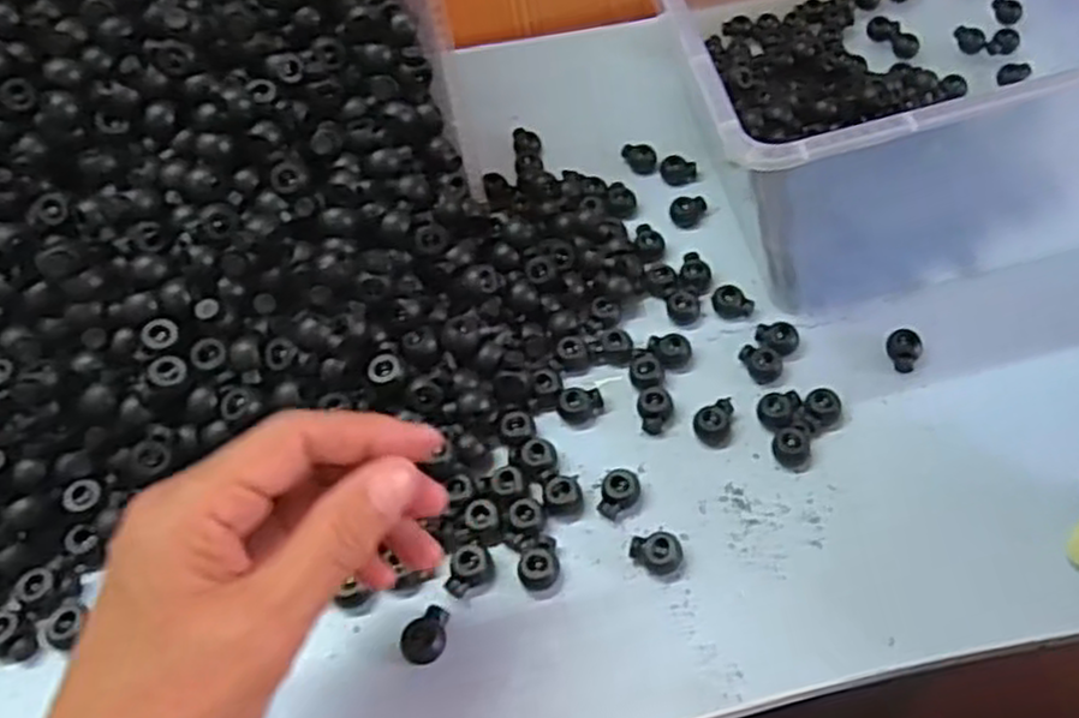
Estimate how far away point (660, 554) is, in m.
0.376
